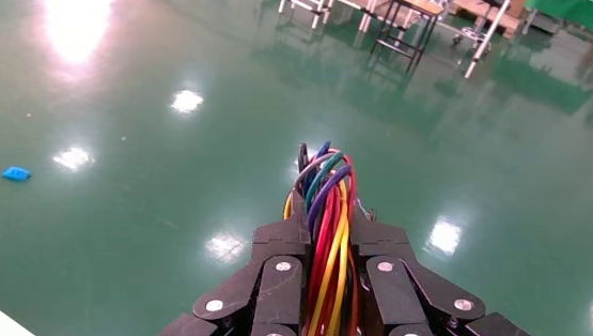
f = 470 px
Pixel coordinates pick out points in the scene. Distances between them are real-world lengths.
distance from the spot at pixel column 471, row 100 to the spot at pixel column 35, row 55 is roughly 9.7 feet
distance from the spot at pixel column 41, row 96 to the spot at pixel column 305, row 138 is roughly 4.0 feet
distance from the spot at pixel column 388, row 191 to the spot at pixel column 487, row 238 is roughly 1.7 feet
Seen from the camera, the spot at pixel column 471, row 100 lies at a depth of 12.0 feet.
The spot at pixel column 388, row 191 has a depth from the camera of 7.5 feet.
